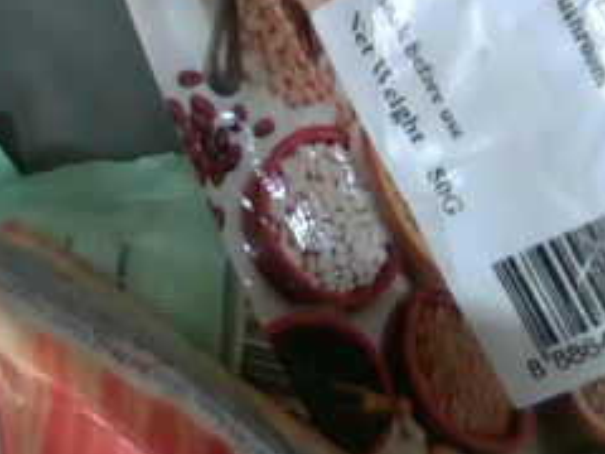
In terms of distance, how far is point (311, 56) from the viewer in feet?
0.298

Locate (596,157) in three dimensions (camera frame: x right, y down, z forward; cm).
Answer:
(2.9, -0.7, 8.0)

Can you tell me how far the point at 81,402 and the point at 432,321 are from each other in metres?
0.039

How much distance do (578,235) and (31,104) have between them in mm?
90

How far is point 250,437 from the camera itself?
0.282ft

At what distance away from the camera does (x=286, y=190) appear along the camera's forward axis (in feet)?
0.311

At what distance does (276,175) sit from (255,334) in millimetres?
19

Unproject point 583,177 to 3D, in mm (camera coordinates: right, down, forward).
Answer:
(28, -5, 81)

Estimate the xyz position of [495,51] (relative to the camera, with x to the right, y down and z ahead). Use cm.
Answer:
(1.9, -1.7, 7.9)

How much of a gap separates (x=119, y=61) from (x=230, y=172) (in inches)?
1.77

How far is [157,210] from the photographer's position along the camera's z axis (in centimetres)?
10.7

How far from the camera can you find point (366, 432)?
0.097 metres

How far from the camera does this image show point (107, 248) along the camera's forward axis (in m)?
0.104

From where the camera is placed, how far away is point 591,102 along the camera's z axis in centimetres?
7.8

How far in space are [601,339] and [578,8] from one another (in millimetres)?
34

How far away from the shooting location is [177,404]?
0.085 meters

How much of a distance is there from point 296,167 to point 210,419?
30 millimetres

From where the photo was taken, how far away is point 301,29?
9.0cm
